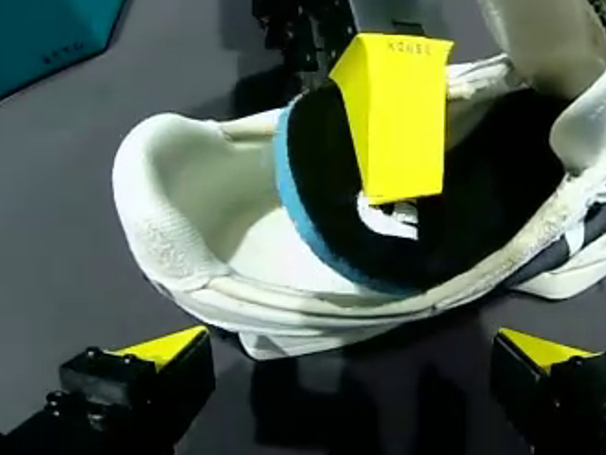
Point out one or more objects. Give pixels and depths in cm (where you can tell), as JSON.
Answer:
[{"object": "blue insole", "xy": [306, 188], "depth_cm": 9.4}, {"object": "shoe", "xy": [220, 255]}]

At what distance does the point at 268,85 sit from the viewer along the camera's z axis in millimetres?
242

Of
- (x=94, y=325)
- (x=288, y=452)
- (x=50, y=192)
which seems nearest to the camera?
(x=288, y=452)

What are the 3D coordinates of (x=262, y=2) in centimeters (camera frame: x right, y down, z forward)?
(-2.0, -8.9, 13.9)

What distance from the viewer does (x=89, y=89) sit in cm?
27.7

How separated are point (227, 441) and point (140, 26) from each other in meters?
0.322

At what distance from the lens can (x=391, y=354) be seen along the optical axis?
17.5 centimetres

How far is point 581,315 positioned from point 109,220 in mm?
278

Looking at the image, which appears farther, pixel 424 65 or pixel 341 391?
pixel 341 391

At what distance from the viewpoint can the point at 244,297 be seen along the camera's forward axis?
10.6cm

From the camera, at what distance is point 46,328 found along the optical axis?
0.691ft

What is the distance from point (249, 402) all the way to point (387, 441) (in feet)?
0.224

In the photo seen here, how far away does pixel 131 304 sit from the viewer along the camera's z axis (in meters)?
0.206

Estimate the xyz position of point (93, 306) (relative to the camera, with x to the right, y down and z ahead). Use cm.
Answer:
(-12.9, 4.9, 21.0)

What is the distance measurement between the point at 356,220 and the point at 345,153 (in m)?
0.017

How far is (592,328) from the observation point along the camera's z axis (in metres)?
0.157

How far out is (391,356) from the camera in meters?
0.175

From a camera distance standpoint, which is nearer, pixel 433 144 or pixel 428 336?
pixel 433 144
